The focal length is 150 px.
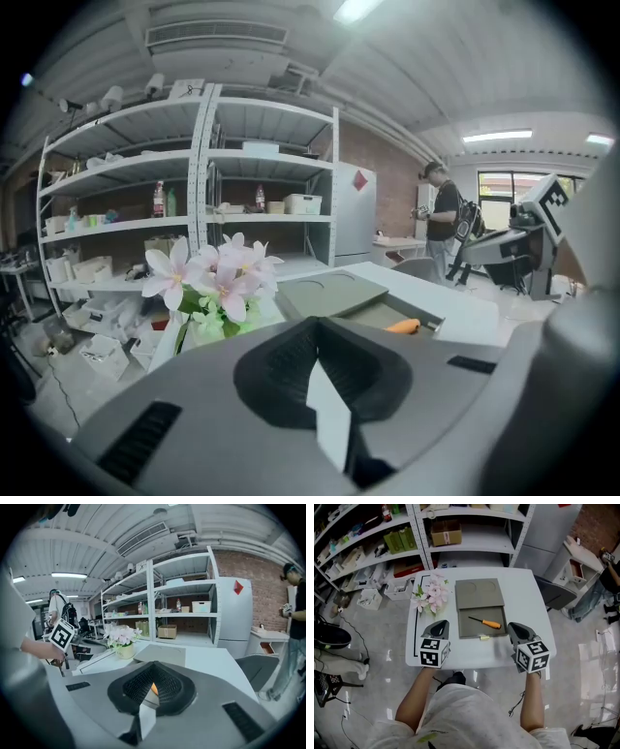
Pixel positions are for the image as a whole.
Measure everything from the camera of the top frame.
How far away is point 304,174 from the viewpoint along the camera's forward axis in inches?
50.05

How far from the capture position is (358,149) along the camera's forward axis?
1.93m

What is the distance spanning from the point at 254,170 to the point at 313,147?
964mm

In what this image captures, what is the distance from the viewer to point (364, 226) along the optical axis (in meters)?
1.41

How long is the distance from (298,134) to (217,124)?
31.85 inches

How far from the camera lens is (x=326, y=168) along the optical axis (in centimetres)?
104.3

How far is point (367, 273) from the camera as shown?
23.43 inches

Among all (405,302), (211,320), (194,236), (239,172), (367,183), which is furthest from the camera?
(367,183)

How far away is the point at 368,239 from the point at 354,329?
150.5 cm

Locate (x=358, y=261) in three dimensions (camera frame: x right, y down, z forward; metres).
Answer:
(0.497, 0.143, 1.478)

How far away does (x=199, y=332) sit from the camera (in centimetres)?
11.4

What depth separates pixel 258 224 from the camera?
1.52m

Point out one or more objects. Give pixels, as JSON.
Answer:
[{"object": "person", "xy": [445, 218]}]

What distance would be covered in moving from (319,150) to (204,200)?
1547mm

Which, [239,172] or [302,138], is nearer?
[239,172]

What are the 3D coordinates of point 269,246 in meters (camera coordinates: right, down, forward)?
(-0.469, -0.010, 1.617)

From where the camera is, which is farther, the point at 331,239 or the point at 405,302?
the point at 331,239

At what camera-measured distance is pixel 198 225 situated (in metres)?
0.77
